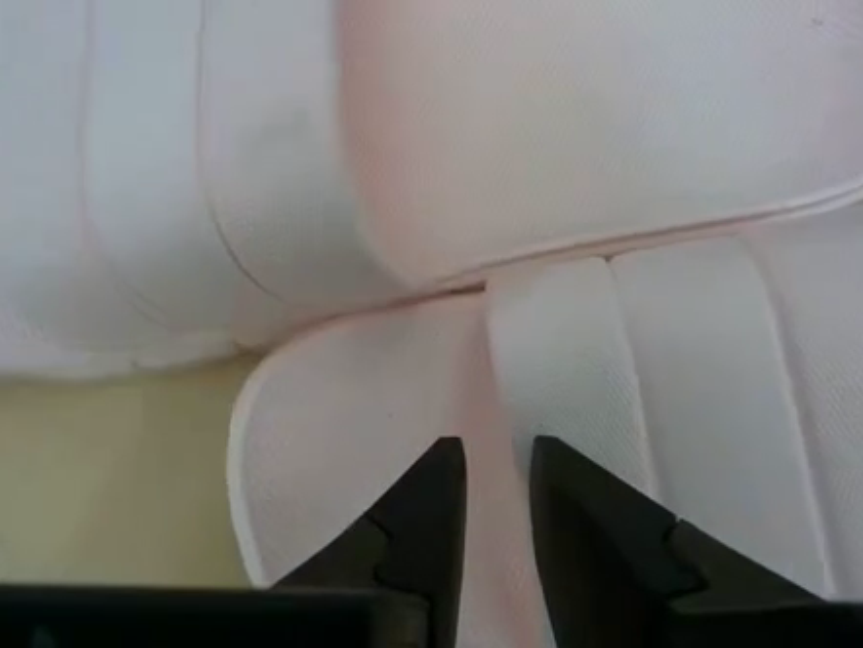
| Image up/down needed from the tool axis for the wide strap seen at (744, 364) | up |
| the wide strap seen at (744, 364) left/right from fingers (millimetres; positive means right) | 46 |
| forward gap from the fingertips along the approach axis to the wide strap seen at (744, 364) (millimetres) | 7 |
